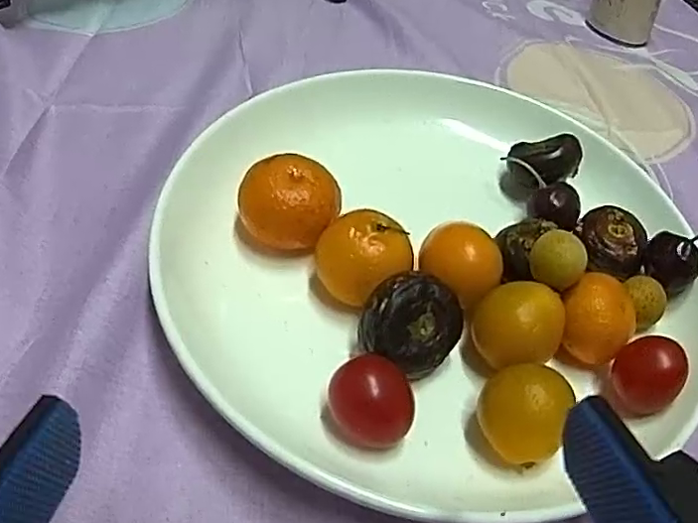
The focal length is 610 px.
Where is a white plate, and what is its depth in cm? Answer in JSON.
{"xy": [415, 145], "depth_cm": 33.5}
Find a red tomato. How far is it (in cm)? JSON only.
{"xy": [370, 396], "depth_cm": 19.5}
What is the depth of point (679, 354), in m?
0.206
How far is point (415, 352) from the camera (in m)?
0.219
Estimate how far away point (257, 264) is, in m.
0.267
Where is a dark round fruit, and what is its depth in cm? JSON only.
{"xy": [409, 325], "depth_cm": 21.8}
